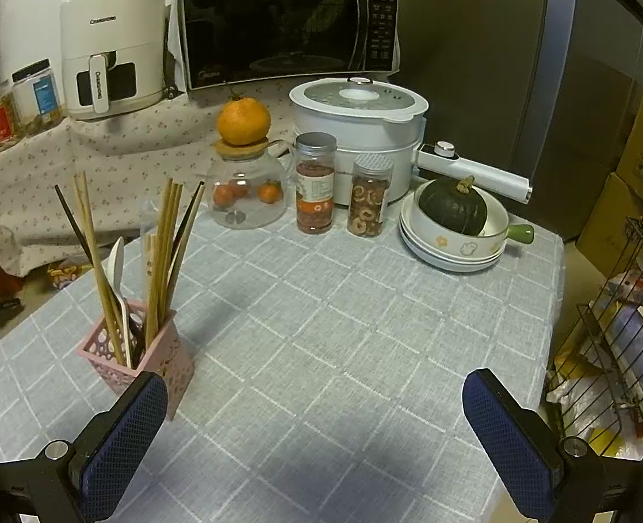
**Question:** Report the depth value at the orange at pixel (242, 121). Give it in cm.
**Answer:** 46.9 cm.

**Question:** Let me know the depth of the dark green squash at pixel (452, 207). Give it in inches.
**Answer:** 17.8 in.

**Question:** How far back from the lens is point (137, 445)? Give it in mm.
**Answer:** 79 mm.

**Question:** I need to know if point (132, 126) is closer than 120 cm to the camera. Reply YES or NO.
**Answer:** YES.

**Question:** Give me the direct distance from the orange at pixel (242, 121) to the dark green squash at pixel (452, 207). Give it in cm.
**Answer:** 31.5 cm.

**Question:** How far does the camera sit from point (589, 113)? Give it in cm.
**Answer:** 59.2 cm.

